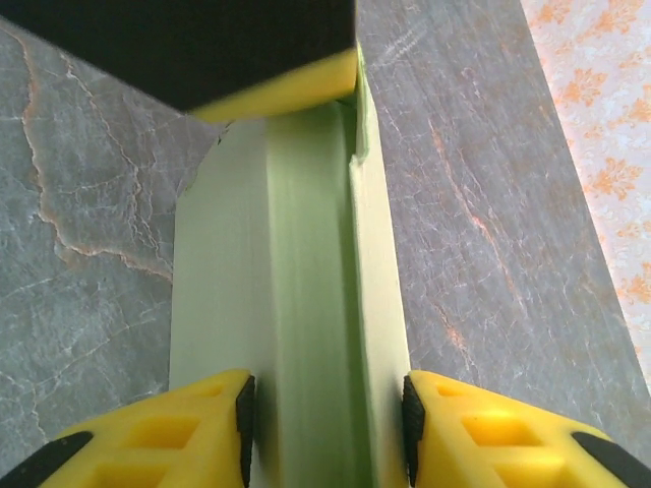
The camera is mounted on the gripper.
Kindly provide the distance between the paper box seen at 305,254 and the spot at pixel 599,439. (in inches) 2.4
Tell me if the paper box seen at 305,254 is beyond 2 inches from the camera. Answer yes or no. yes
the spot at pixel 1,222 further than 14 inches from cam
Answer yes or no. no
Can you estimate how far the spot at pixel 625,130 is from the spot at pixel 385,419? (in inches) 23.3
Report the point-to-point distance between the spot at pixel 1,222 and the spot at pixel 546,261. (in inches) 16.9
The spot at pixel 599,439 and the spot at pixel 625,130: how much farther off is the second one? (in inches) 17.5
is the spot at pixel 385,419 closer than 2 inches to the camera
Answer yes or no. no
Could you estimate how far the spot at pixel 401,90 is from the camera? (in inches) 13.1
